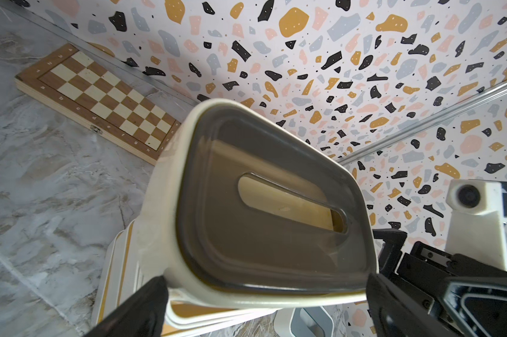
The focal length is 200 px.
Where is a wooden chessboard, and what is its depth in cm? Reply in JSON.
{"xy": [67, 81], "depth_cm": 36.8}
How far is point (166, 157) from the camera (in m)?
0.112
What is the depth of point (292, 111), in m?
0.696
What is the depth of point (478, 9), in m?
0.449
